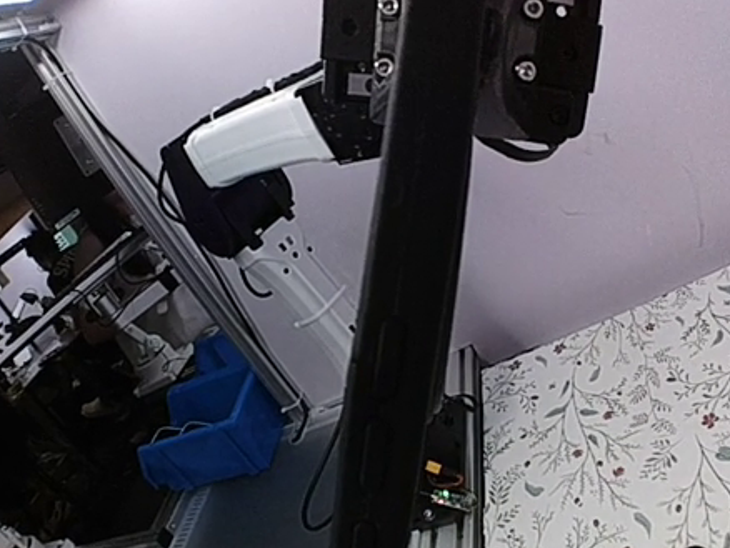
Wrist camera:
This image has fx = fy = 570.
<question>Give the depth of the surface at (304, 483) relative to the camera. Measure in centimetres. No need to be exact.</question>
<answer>75 centimetres</answer>
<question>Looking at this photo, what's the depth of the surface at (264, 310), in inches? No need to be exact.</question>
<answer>33 inches</answer>
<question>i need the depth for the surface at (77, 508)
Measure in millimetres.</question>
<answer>2678 millimetres</answer>
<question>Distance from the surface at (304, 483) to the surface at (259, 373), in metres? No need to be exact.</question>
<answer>0.20 metres</answer>
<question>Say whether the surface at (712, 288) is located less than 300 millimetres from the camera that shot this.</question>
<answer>no</answer>
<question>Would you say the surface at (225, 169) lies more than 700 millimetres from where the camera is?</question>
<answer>no</answer>
